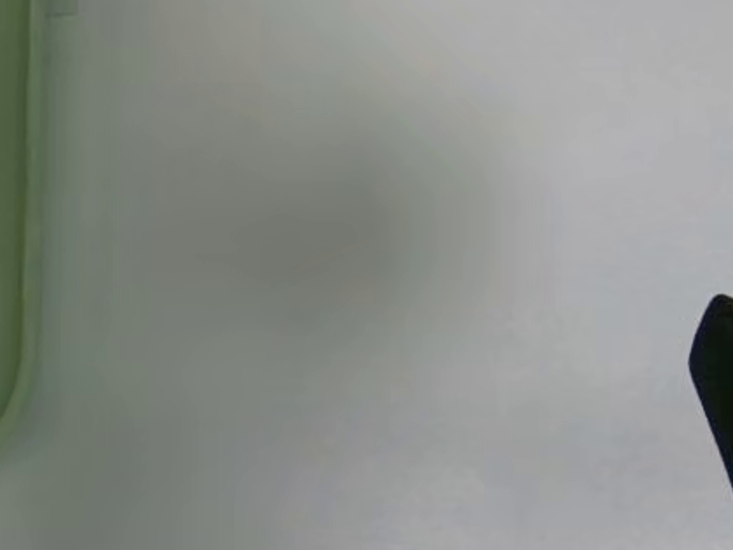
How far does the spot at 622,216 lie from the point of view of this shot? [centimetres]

26.2

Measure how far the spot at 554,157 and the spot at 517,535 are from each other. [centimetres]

8.3

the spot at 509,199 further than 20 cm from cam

yes

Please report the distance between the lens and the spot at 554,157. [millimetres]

263

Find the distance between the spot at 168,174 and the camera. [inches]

10.3

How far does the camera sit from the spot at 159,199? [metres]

0.260

